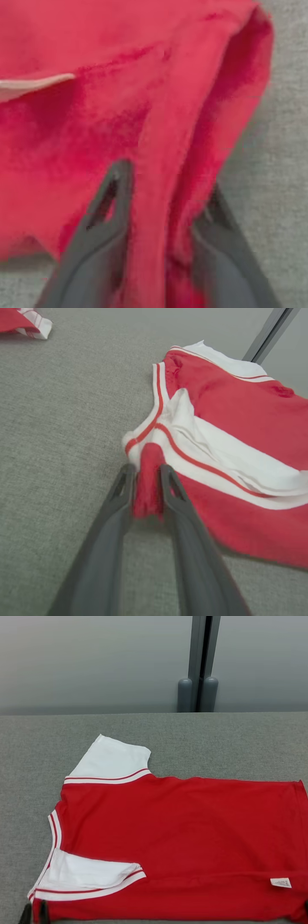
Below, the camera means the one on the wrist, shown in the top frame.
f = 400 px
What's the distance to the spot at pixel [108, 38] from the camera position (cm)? Roughly 16.2 cm
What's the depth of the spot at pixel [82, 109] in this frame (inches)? Roughly 5.7 in
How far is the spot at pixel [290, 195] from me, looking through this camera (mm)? Roughly 121 mm
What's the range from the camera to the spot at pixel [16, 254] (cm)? Roughly 13.8 cm
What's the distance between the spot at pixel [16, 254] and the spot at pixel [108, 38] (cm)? Roughly 9.1 cm
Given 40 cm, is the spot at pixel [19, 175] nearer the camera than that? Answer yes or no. Yes
